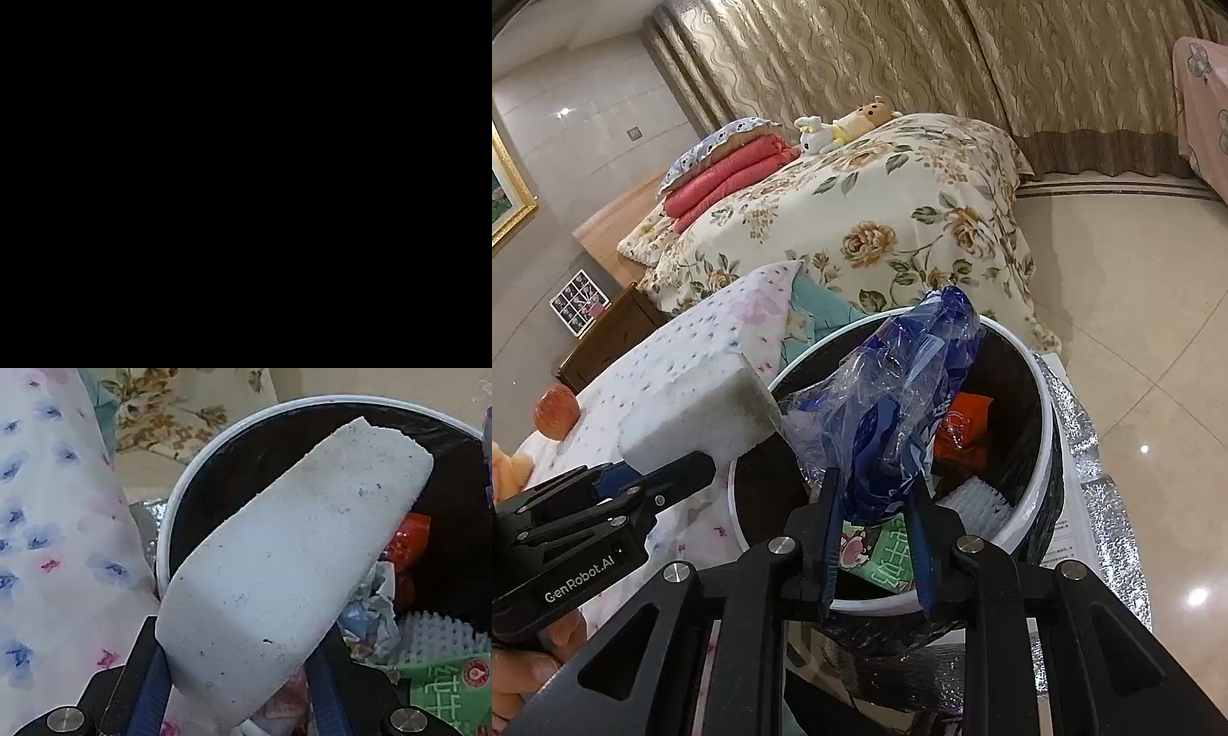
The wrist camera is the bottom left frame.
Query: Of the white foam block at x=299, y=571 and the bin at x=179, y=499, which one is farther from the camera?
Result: The bin.
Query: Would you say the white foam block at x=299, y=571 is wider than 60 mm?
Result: No.
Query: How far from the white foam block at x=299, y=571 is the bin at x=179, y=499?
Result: 122 mm.
